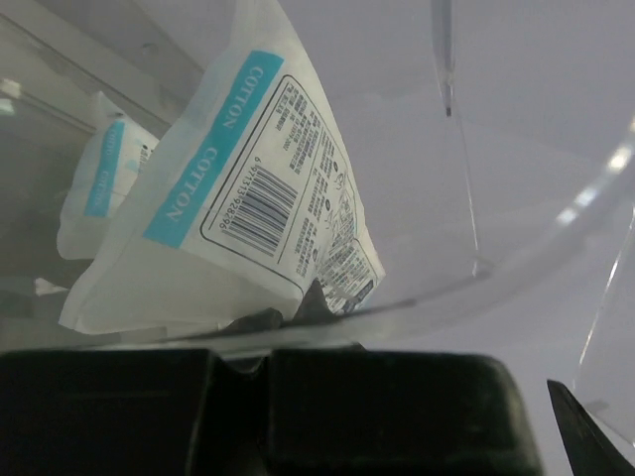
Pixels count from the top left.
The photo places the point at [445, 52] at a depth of 30.5 centimetres.
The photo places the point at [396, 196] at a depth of 30.4 centimetres.
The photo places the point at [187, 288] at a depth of 9.7 centimetres.
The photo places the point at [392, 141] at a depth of 30.4 centimetres.
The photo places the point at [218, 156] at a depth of 9.8 centimetres.
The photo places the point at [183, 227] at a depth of 9.3 centimetres.
